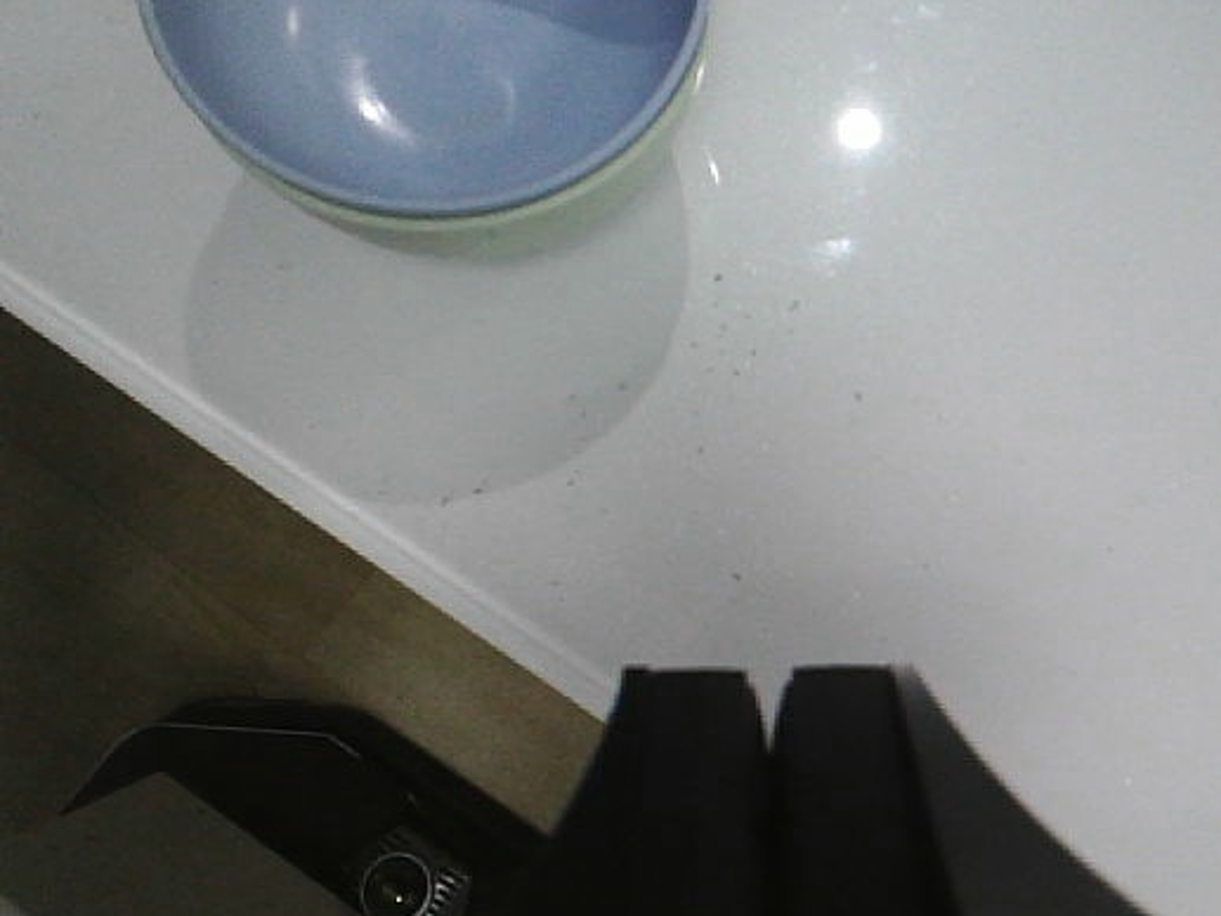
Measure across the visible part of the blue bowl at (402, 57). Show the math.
Real size ≈ 12.2 cm
Edge pixels: (159, 61), (693, 61)
Size in pixels = 693 − 159 = 534 px
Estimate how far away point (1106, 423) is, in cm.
32.4
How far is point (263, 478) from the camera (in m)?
0.31
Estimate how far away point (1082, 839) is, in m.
0.29
